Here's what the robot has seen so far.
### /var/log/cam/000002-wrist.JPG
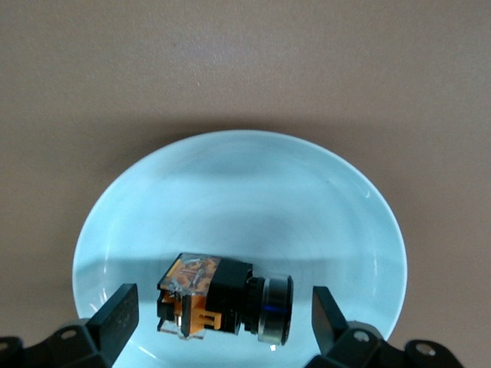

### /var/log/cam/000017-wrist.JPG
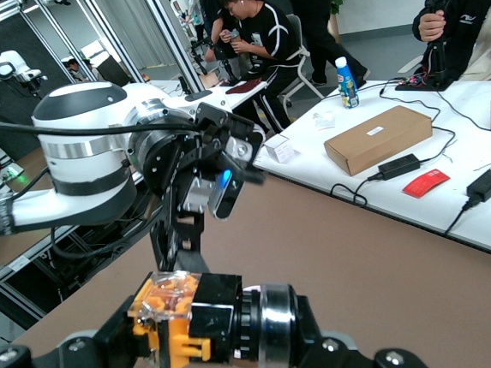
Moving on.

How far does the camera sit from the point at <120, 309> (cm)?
About 13.6 cm

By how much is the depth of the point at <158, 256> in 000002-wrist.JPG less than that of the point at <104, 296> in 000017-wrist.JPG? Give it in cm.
96.3 cm

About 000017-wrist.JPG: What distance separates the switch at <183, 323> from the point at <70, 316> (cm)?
About 122.8 cm

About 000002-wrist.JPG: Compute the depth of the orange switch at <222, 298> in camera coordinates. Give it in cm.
About 14.4 cm

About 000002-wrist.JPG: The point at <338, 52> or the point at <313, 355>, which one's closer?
The point at <338, 52>

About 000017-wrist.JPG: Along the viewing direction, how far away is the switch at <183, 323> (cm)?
About 12.2 cm

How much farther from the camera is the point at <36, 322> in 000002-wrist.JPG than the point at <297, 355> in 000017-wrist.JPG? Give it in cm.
5.9 cm

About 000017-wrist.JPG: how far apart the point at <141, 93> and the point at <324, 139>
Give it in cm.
About 110.8 cm

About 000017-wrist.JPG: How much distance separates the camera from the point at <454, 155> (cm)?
About 99.5 cm

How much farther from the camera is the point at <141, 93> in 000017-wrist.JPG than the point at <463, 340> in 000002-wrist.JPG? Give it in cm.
16.5 cm

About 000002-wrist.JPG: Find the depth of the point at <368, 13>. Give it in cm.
About 14.6 cm

